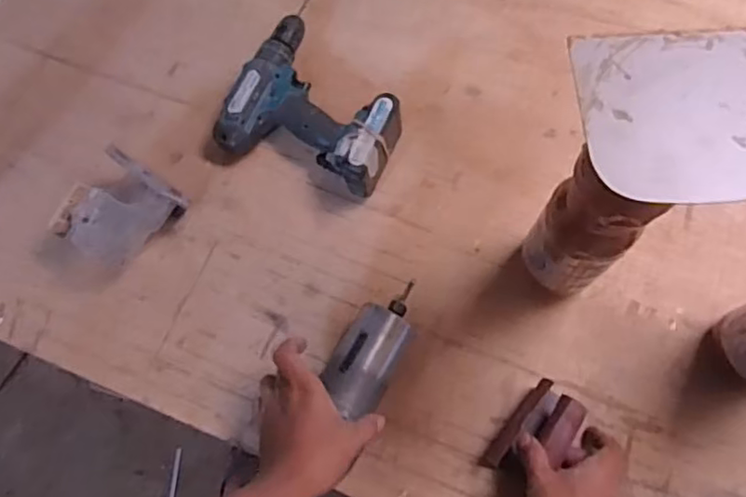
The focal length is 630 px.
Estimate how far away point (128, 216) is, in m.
0.659
